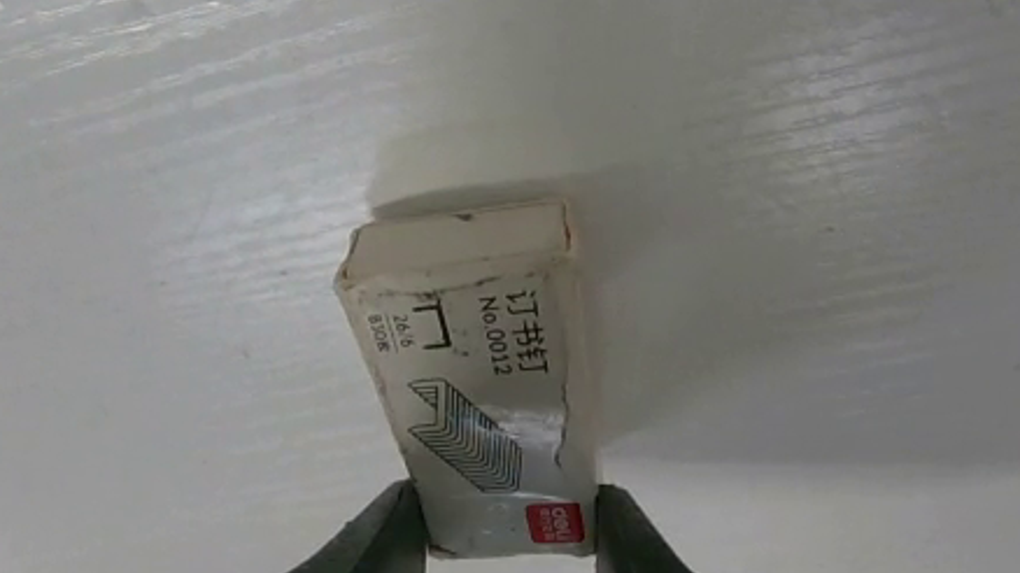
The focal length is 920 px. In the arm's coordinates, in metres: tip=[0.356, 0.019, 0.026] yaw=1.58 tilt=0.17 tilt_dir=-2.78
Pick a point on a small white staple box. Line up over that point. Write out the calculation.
Small white staple box: pixel (478, 383)
Where the gripper would land: (508, 504)
Error right in the image: about -0.002 m
Error up in the image: about 0.033 m
Image right, in the arm's axes = (cos(yaw), sin(yaw)) = (cos(1.58), sin(1.58)) = (-0.009, 1.000)
Image up, in the arm's axes = (-sin(yaw), cos(yaw)) = (-1.000, -0.009)
Move = error right * image right + error up * image up = -0.002 * (-0.009, 1.000) + 0.033 * (-1.000, -0.009) = (-0.033, -0.002) m
New position = tip + move = (0.356, 0.019) + (-0.033, -0.002) = (0.323, 0.017) m
Distance to move = sqrt((-0.033)^2 + (-0.002)^2) = 0.033 m
Lined up before the move (within 0.02 m)? 0.033 >= 0.02, so no
